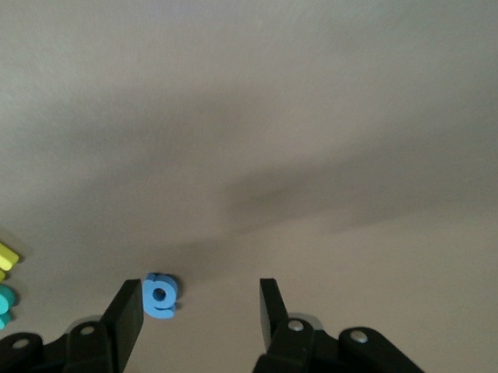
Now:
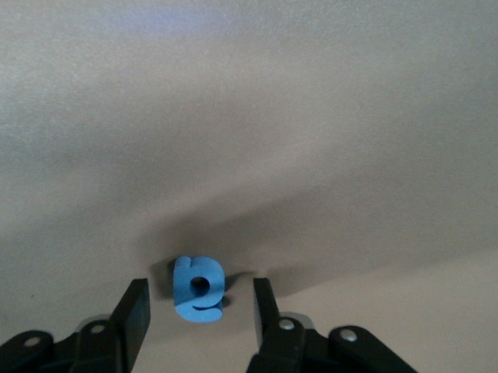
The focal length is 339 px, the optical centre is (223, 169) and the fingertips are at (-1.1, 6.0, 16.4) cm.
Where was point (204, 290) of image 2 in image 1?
[163, 297]
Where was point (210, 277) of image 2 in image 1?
[167, 289]
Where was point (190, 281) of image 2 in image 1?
[153, 291]
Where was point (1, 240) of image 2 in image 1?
[34, 252]
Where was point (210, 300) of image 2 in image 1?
[166, 303]
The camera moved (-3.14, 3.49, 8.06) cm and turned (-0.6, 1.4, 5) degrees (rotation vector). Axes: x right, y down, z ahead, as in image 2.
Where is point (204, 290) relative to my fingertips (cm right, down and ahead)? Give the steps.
Match in image 1: (163, 297)
Lens distortion: small
Corrected for the turn = (163, 297) rotated by (0.6, -1.4, -5) degrees = (166, 299)
Disparity in x = 166 − 204 = -38 px
Pixels from centre = 166 − 223 = -57 px
Depth = (focal length × move right − pixels from centre × move ahead) / disparity = (339 × (-3.14) − (-57) × 8.06) / (-38) = (-1064.46 − (-459.42)) / (-38) = -605.04 / (-38) = 15.9 cm
Right of the camera = (x − centre x) × depth / focal length = (204 − 223) × 15.9 / 339 = -0.9 cm
Down from the camera = (y − centre y) × depth / focal length = (290 − 169) × 15.9 / 339 = 5.7 cm
From the fingertips = (right, down, depth) − fingertips = (-0.9, 5.7, 15.9) − (-1.1, 6.0, 16.4) = (0.2, -0.3, -0.5) cm
Would the fingertips close on that exact spot? yes
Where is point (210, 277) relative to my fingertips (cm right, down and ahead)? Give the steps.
Match in image 1: (167, 289)
Lens distortion: small
Corrected for the turn = (167, 289) rotated by (0.6, -1.4, -5) degrees = (169, 290)
Disparity in x = 169 − 210 = -41 px
Pixels from centre = 169 − 223 = -54 px
Depth = (focal length × move right − pixels from centre × move ahead) / disparity = (339 × (-3.14) − (-54) × 8.06) / (-41) = (-1064.46 − (-435.24)) / (-41) = -629.22 / (-41) = 15.3 cm
Right of the camera = (x − centre x) × depth / focal length = (210 − 223) × 15.3 / 339 = -0.6 cm
Down from the camera = (y − centre y) × depth / focal length = (277 − 169) × 15.3 / 339 = 4.9 cm
From the fingertips = (right, down, depth) − fingertips = (-0.6, 4.9, 15.3) − (-1.1, 6.0, 16.4) = (0.5, -1.1, -1.1) cm
Would the fingertips close on that exact spot? maybe
